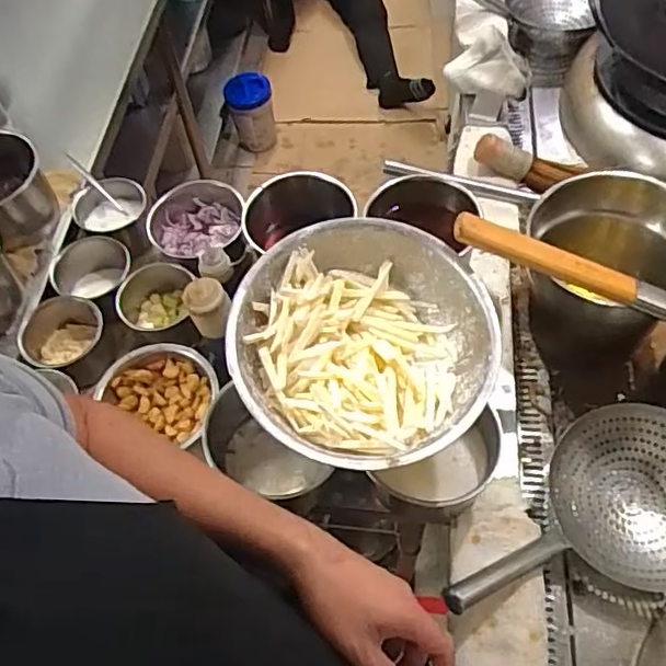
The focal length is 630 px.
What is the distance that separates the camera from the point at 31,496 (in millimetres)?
272

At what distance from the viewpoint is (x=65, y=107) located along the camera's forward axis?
1582 mm

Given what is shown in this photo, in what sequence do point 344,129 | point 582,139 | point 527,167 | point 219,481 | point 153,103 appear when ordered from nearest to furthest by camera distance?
point 219,481 → point 527,167 → point 582,139 → point 153,103 → point 344,129

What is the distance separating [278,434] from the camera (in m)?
0.673

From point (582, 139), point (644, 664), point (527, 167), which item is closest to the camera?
point (644, 664)

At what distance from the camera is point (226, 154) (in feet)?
7.562

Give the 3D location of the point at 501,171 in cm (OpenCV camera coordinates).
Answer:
(30.1, -28.9, 113.4)

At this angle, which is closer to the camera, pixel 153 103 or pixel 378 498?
pixel 378 498

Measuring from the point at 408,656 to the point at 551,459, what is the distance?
0.471 metres

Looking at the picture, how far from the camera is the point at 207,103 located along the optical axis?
2108mm

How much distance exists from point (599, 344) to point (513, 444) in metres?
0.246

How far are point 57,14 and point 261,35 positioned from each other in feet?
3.827

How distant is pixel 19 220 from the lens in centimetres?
98.4

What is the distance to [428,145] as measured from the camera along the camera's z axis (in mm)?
2327

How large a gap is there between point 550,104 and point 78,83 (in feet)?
3.723

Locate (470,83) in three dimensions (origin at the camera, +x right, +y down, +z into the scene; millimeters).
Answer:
(268, -486, 1236)

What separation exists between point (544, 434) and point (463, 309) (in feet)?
1.009

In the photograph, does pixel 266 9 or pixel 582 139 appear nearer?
pixel 582 139

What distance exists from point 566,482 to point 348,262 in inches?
17.45

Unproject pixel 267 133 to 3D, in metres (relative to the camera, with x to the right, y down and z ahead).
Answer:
(-0.232, -0.711, 2.254)

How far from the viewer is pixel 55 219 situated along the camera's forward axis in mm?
1041

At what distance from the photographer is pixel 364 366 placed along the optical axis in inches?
29.59

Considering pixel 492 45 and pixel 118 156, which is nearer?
pixel 492 45
